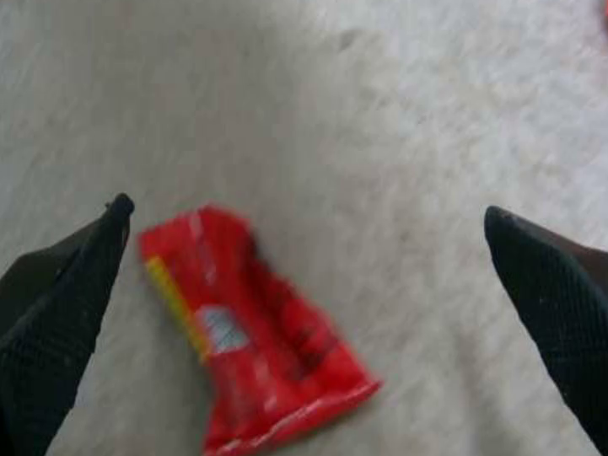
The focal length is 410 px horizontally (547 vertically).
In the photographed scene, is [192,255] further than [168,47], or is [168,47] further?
[168,47]

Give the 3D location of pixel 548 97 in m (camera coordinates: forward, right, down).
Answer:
(0.238, 0.137, -0.055)

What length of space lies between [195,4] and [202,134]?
0.07 m

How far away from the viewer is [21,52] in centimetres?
18.0

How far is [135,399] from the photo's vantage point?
126mm

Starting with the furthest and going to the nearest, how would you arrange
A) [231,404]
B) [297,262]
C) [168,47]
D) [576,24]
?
[576,24]
[168,47]
[297,262]
[231,404]

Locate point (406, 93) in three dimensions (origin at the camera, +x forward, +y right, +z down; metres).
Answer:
(0.217, 0.053, -0.053)

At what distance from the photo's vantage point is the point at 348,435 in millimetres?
135

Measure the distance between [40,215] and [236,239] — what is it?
74mm

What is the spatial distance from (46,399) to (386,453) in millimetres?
100

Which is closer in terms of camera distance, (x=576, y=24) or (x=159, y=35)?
(x=159, y=35)

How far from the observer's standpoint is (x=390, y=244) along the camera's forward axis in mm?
171

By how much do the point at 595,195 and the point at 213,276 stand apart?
18.6cm

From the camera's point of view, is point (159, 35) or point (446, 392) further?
point (159, 35)

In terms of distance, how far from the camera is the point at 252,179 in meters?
0.17

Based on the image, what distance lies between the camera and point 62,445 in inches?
4.60

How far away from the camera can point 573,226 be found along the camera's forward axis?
0.640 feet

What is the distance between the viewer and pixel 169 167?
0.550ft

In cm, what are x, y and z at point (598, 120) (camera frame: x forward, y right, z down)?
(23.6, 16.2, -4.5)

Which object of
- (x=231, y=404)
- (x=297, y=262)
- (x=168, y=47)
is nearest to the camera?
(x=231, y=404)

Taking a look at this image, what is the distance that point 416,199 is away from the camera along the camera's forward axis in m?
0.18

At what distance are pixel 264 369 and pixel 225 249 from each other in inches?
1.47

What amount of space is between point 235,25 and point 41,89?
0.318 ft
